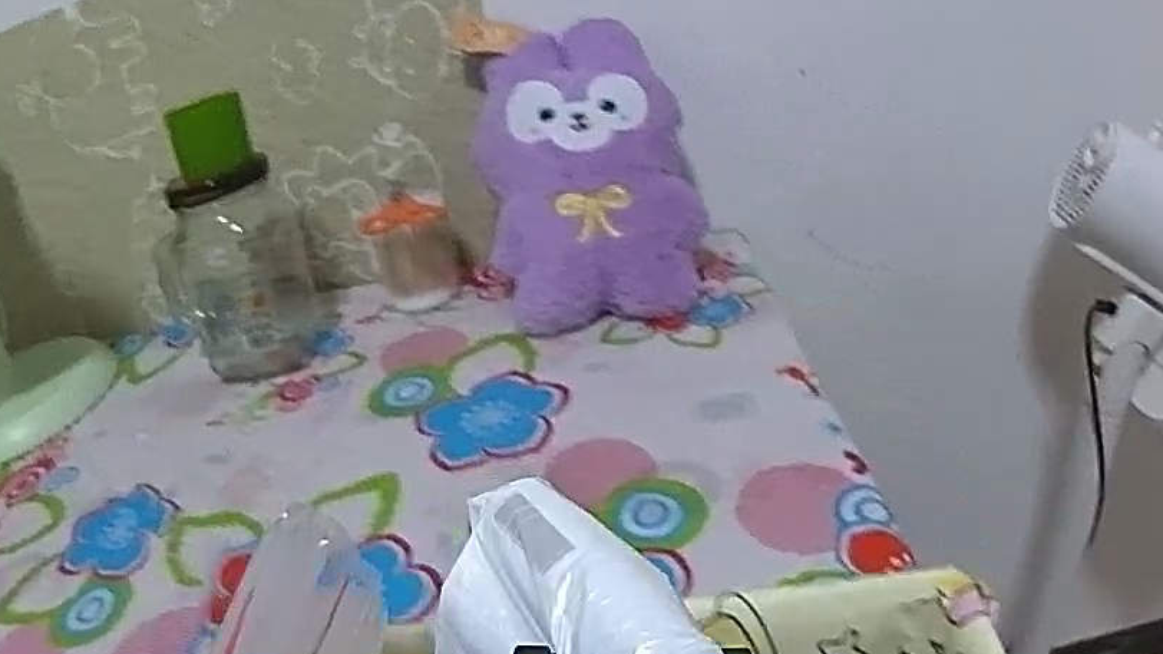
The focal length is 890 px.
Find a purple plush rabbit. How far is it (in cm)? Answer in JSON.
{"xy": [594, 175], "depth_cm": 52.7}
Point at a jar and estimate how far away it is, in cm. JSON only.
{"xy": [235, 276], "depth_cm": 51.7}
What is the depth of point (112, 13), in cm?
52.8
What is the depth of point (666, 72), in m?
0.615
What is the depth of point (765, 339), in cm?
51.8
